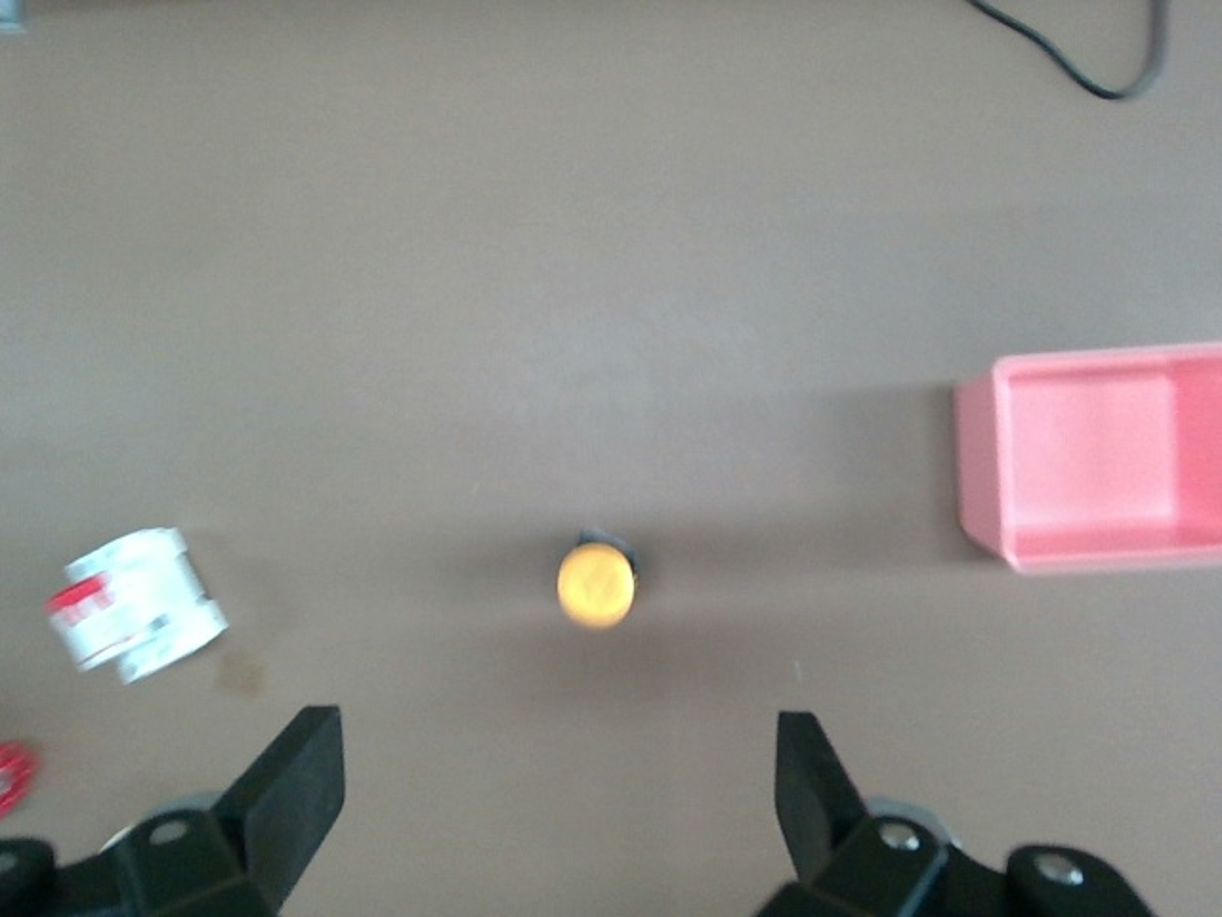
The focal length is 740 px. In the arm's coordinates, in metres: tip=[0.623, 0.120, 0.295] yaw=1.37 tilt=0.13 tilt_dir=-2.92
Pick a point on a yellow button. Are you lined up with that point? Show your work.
Yellow button: pixel (596, 583)
Spot straight below the gripper: (612, 579)
Offset right in the picture ≈ -0.008 m
Offset up in the picture ≈ -0.003 m
Picture right, in the arm's axes = (cos(yaw), sin(yaw)) = (cos(1.37), sin(1.37)) = (0.199, 0.980)
Picture up, in the arm's axes = (-sin(yaw), cos(yaw)) = (-0.980, 0.199)
Move = offset right × picture right + offset up × picture up = -0.008 × (0.199, 0.980) + (-0.003) × (-0.980, 0.199) = (0.001, -0.008) m
Target = tip + move = (0.623, 0.120) + (0.001, -0.008) = (0.624, 0.112) m
Length of the move = √(0.001² + (-0.008)²) = 0.008 m
Lined up (within 0.02 m)? 0.008 < 0.02, so yes
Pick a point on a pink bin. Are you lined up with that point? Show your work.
Pink bin: pixel (1089, 449)
Spot straight below the gripper: (612, 579)
Offset right in the picture ≈ 0.289 m
Offset up in the picture ≈ 0.062 m
Picture right, in the arm's axes = (cos(yaw), sin(yaw)) = (cos(1.37), sin(1.37)) = (0.199, 0.980)
Picture up, in the arm's axes = (-sin(yaw), cos(yaw)) = (-0.980, 0.199)
Move = offset right × picture right + offset up × picture up = 0.289 × (0.199, 0.980) + 0.062 × (-0.980, 0.199) = (-0.003, 0.296) m
Target = tip + move = (0.623, 0.120) + (-0.003, 0.296) = (0.620, 0.416) m
Length of the move = √((-0.003)² + 0.296²) = 0.296 m
Lined up (within 0.02 m)? 0.296 ≥ 0.02, so no
